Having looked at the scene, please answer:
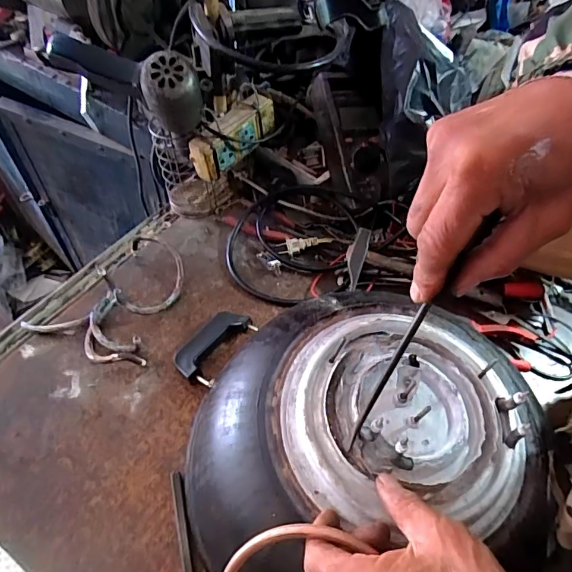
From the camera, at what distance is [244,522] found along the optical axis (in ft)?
1.08

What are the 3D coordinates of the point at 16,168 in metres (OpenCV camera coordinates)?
(-0.642, -0.278, 1.099)

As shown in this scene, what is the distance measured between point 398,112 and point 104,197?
0.69 m

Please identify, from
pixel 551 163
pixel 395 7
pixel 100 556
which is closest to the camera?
pixel 551 163

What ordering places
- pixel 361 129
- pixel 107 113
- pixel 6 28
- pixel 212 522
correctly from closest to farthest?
pixel 212 522, pixel 361 129, pixel 107 113, pixel 6 28

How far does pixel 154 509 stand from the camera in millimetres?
429

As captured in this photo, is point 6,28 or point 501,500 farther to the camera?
point 6,28

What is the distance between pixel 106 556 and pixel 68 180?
84.0 centimetres

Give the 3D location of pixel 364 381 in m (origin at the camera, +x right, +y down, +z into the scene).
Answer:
(0.065, 0.079, 0.363)

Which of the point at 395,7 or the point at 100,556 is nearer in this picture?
the point at 100,556

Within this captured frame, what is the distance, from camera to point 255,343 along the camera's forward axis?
42.1 centimetres

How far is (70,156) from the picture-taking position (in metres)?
0.95

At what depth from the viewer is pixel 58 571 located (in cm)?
39.9

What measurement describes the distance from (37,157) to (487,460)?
1058 mm

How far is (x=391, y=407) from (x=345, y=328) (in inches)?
3.20

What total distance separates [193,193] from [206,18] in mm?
239

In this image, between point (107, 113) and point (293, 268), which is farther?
point (107, 113)

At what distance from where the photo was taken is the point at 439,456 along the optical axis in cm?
33.1

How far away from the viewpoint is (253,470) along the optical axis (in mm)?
338

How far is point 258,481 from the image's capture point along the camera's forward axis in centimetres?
33.4

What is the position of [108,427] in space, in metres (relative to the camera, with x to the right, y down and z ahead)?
(-0.186, 0.149, 0.472)

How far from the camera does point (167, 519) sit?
0.42 meters

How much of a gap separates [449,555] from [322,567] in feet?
0.24
